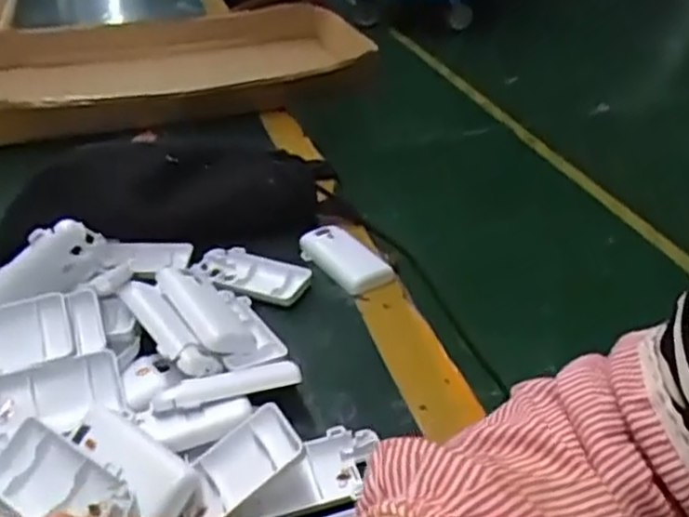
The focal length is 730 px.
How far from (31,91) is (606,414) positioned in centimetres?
130.5

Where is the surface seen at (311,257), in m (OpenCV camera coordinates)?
(-0.029, -0.001, 0.643)

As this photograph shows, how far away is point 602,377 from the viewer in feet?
1.119

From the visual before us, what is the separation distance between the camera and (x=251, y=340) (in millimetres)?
521

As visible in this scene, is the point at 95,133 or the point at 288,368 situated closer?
the point at 288,368

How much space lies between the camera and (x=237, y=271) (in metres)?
0.620

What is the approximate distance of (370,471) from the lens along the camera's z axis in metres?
0.301

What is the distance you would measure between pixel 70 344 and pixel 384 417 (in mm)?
208

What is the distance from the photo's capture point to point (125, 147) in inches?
26.60

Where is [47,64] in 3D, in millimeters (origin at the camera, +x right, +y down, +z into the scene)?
(-515, -337, 1274)

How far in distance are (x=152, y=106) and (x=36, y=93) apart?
54.6 cm

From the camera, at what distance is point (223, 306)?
0.561 m

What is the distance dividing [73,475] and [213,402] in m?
0.089

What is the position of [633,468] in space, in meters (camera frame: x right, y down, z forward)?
(0.122, 0.089, 0.310)

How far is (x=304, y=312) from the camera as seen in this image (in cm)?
57.8

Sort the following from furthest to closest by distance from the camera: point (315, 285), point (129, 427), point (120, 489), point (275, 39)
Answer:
point (275, 39), point (315, 285), point (129, 427), point (120, 489)

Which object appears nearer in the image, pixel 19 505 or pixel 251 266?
pixel 19 505

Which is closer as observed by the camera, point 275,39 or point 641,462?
point 641,462

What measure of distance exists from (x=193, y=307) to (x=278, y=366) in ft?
0.298

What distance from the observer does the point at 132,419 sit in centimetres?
45.0

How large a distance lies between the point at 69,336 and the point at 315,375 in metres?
0.164

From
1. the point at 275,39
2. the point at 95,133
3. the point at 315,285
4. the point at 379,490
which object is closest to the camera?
the point at 379,490

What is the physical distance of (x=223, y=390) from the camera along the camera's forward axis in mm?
456
